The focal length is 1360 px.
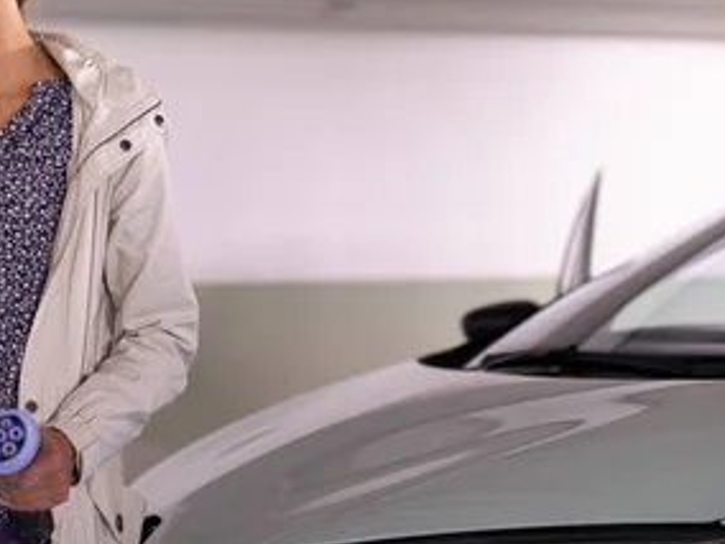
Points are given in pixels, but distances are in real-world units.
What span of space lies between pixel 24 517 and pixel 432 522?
0.47 meters

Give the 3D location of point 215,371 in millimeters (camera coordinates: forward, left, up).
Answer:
(5339, 579, -392)

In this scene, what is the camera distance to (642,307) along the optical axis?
267cm

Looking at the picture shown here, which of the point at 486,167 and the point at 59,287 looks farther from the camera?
the point at 486,167

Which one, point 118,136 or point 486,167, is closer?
point 118,136

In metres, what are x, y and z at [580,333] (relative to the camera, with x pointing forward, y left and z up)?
(2.26, -0.36, -0.10)

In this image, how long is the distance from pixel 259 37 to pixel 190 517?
394 cm

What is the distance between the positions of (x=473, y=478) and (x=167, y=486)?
0.64 metres

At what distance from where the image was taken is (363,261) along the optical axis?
18.5 feet

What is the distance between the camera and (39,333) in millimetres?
1237

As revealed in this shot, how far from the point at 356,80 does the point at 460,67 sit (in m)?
0.49

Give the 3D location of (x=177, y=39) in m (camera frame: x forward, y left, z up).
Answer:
(5.33, 0.73, 0.92)

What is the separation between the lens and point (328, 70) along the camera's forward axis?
5.63 metres

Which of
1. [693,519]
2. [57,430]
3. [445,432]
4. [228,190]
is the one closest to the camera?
[57,430]

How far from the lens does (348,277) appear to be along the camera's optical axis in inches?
221

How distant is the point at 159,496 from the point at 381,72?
395 cm

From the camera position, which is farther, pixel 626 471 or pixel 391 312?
pixel 391 312

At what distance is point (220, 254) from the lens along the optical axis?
536 cm

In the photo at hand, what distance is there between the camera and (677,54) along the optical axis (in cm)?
626

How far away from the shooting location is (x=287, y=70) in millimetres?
5549

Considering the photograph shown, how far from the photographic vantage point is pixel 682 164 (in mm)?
6276

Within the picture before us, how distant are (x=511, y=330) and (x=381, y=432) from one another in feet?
2.14

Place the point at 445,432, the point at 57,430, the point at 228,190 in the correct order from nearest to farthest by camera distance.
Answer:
1. the point at 57,430
2. the point at 445,432
3. the point at 228,190
